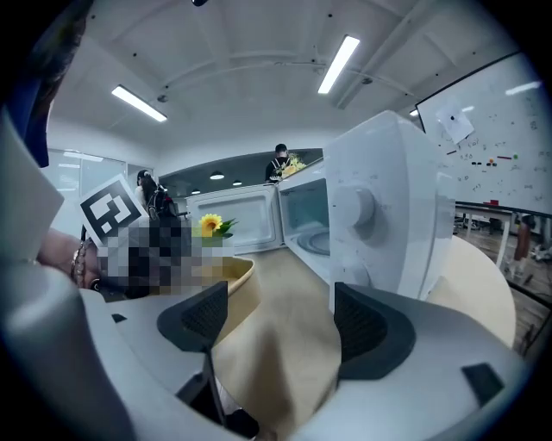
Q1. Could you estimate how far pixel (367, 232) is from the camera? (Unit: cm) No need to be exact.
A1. Pixel (367, 232) sits about 10 cm away.

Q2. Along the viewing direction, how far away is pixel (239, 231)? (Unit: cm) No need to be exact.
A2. 48 cm or so.

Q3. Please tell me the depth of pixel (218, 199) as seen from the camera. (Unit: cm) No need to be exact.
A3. The depth is 45 cm.

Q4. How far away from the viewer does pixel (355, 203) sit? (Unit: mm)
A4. It's 96 mm away.

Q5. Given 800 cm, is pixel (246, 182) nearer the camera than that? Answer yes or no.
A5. yes

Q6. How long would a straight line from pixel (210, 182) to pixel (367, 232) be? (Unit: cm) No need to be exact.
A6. 429 cm or so.

